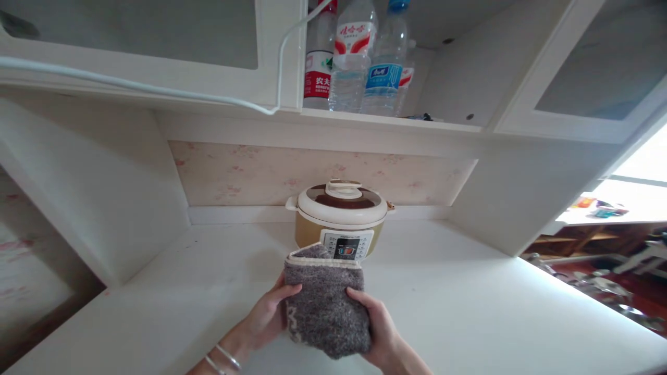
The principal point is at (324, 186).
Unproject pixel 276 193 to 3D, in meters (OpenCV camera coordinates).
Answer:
(-0.198, 0.039, 0.664)

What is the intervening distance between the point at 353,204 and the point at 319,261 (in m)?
0.183

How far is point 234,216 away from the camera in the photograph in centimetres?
68.5

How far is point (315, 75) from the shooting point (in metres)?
0.294

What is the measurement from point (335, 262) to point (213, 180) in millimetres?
558

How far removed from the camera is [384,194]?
76.7 centimetres

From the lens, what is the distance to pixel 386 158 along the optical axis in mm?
662

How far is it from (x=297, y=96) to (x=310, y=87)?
0.326ft

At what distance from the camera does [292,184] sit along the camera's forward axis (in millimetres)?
646

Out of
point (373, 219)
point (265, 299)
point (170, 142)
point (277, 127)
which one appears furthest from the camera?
point (170, 142)

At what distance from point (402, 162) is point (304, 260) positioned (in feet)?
2.019

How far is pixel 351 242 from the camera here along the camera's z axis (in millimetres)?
398

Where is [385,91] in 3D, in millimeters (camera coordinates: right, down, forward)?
(115, -238, 305)

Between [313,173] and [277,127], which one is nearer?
[277,127]

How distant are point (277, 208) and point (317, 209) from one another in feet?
1.279

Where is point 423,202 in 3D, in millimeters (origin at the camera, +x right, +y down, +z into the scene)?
(512, 108, 831)

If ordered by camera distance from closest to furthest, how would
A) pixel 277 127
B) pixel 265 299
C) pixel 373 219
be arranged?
1. pixel 265 299
2. pixel 373 219
3. pixel 277 127

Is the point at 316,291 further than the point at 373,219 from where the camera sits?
No

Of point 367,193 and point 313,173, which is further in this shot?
point 313,173

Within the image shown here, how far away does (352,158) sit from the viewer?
63.6 centimetres

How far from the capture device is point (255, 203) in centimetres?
68.8

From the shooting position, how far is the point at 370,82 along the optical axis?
0.299 m

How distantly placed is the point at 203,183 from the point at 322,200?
481mm
